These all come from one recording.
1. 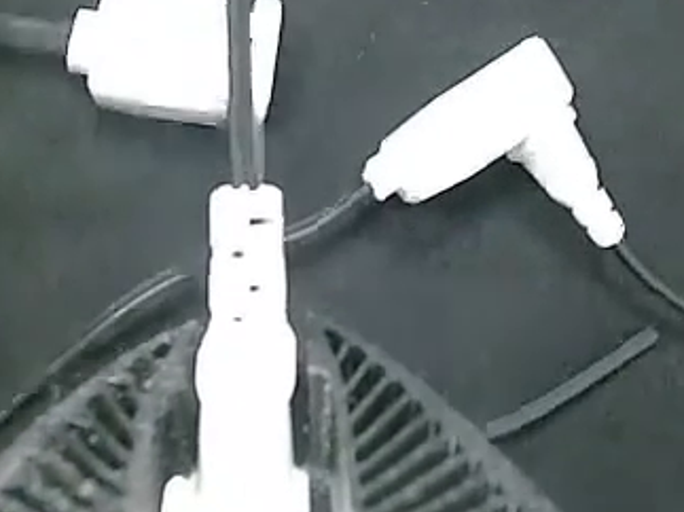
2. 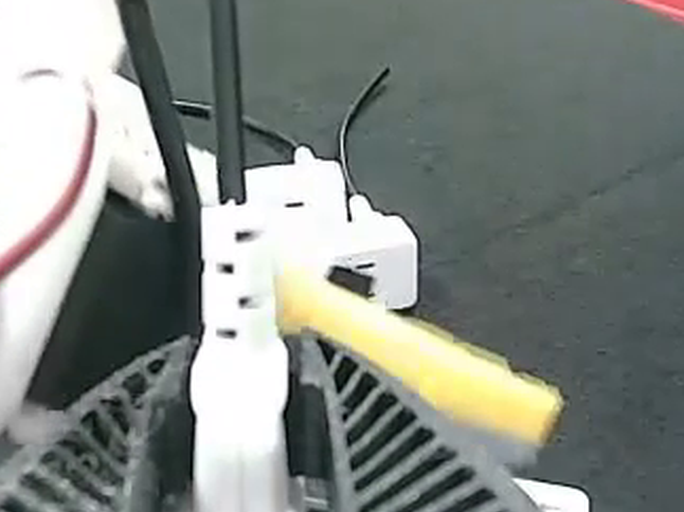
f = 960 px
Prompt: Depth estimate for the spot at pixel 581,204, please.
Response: 40.4cm

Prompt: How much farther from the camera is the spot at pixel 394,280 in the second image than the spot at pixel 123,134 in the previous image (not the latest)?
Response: 6.4cm

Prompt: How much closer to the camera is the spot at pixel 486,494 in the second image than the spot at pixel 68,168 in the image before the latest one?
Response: 17.2cm

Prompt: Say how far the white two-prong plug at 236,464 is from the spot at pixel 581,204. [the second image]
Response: 31.2cm

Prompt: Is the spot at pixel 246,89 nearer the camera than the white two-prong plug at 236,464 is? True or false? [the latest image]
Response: False

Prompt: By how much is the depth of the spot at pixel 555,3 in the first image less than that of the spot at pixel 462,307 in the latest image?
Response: 5.8cm

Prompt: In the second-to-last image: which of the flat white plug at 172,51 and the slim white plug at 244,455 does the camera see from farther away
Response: The flat white plug

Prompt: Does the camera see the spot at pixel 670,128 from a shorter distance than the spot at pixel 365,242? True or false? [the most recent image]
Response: False

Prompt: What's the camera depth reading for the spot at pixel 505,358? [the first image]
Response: 28.1cm

